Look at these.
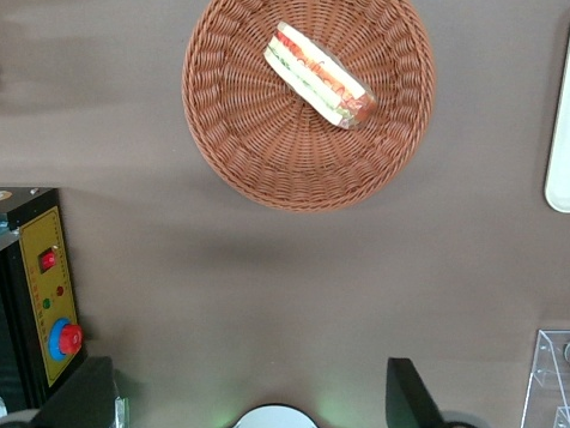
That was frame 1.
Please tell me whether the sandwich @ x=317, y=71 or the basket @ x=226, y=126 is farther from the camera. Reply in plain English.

The basket is the farther one.

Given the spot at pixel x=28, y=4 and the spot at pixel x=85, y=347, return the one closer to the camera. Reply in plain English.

The spot at pixel x=28, y=4 is nearer the lens.

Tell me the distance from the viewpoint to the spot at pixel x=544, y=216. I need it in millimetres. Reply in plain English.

Estimated at 629 millimeters.

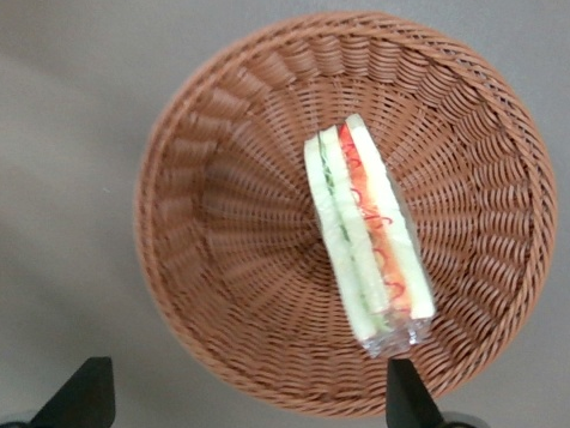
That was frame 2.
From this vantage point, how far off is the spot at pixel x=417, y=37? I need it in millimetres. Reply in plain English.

It's 293 millimeters away.

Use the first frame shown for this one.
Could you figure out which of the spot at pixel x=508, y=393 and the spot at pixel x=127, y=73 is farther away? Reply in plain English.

I'd go with the spot at pixel x=508, y=393.

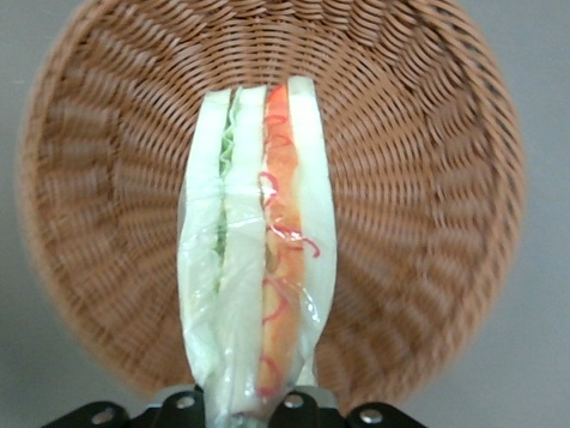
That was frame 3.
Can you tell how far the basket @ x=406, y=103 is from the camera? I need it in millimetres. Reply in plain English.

I'd say 291 millimeters.

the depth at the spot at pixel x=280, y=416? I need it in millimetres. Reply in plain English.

Maybe 111 millimeters.

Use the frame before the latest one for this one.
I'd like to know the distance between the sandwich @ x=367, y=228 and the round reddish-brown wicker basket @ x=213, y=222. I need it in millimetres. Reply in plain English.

145 millimeters

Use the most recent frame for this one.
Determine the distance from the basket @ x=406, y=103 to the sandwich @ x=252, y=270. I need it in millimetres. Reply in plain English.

They're about 195 millimeters apart.

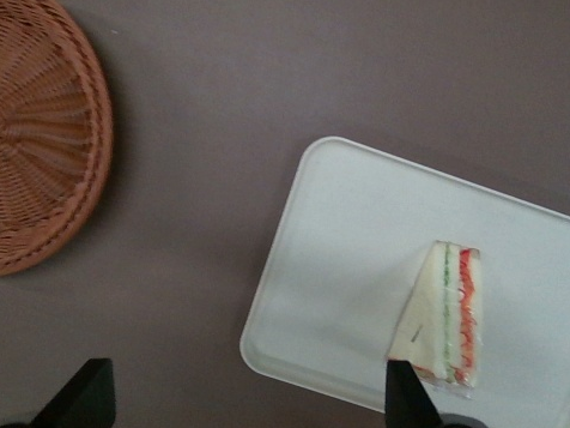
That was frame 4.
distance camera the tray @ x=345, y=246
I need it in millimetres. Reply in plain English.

Roughly 488 millimeters.

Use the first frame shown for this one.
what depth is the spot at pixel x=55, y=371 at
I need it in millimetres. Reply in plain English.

About 648 millimeters.

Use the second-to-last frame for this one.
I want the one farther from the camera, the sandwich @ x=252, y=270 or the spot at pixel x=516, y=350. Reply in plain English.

Probably the spot at pixel x=516, y=350.

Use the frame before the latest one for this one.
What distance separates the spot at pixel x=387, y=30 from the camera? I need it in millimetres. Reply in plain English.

271 millimeters, roughly.

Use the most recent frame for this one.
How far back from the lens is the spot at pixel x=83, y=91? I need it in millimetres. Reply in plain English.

Depth: 456 millimeters.

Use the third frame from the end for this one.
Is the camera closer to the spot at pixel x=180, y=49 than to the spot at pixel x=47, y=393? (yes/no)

Yes

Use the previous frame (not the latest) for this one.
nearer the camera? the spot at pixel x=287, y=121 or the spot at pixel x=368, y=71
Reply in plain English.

The closer one is the spot at pixel x=287, y=121.

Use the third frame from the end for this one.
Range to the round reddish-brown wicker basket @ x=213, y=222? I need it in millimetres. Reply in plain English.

377 millimeters or so.

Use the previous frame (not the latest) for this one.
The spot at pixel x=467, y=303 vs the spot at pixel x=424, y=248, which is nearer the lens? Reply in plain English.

the spot at pixel x=467, y=303

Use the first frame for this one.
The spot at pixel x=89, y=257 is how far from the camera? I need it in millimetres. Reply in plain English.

It's 683 millimeters away.

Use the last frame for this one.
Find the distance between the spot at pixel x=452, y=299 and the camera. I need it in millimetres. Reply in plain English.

About 458 millimeters from the camera.

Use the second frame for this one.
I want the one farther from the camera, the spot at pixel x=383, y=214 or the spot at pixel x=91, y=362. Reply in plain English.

It would be the spot at pixel x=383, y=214.

